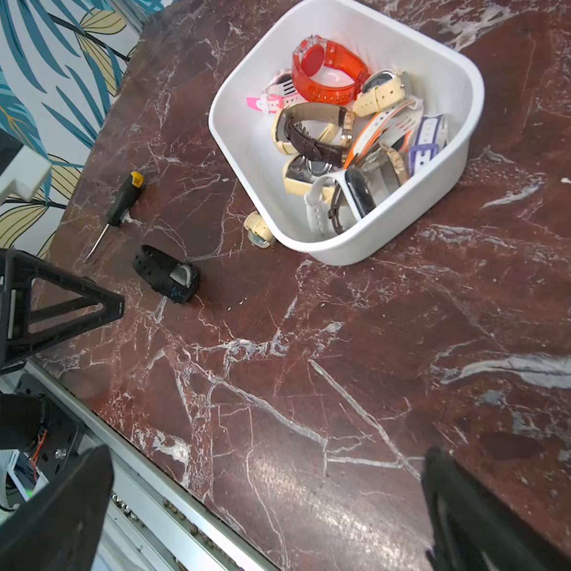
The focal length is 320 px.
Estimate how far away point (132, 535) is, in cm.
31.0
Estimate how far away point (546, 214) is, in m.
0.213
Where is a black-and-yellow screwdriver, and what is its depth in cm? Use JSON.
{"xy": [130, 189], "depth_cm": 48.8}
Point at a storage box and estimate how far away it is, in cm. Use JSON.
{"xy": [384, 42], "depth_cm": 26.5}
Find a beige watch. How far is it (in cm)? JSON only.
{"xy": [384, 90], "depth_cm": 23.7}
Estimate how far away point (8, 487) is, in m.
0.450
